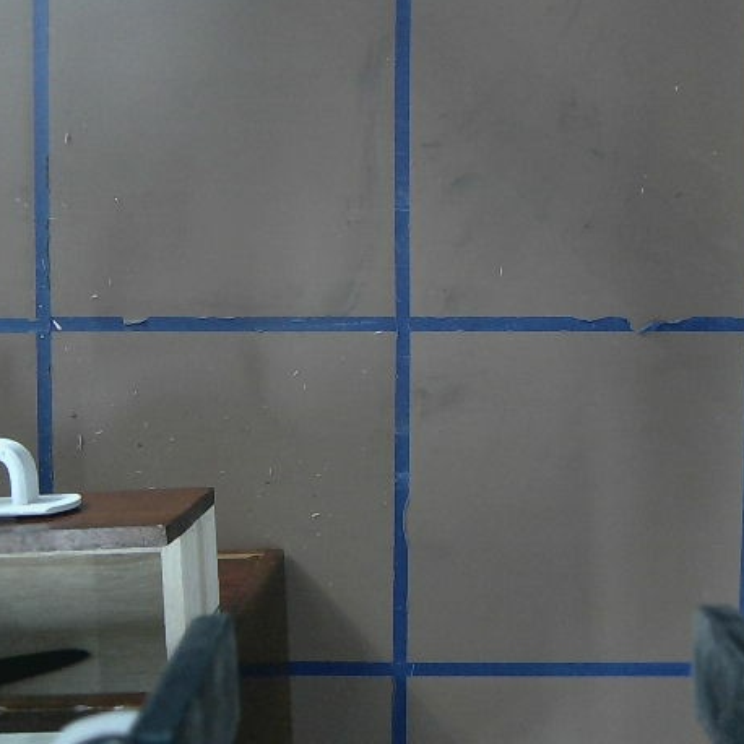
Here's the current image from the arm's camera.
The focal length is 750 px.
The horizontal offset in the image from the tool tip to the handle is 22.3 cm to the left.
To be level with the handle, the gripper must still advance 23.1 cm.
